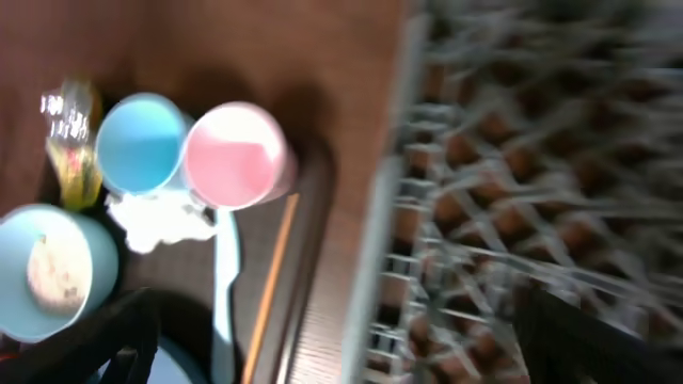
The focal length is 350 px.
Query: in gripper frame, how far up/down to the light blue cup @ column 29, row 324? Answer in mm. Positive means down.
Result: 177
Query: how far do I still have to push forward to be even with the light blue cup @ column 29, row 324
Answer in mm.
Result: 167
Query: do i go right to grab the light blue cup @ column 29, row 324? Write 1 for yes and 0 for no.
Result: 0
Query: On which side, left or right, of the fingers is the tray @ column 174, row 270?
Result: left
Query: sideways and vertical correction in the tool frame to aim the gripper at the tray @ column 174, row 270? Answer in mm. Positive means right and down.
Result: -162, 141
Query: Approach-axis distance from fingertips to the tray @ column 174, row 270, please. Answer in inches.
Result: 8.0
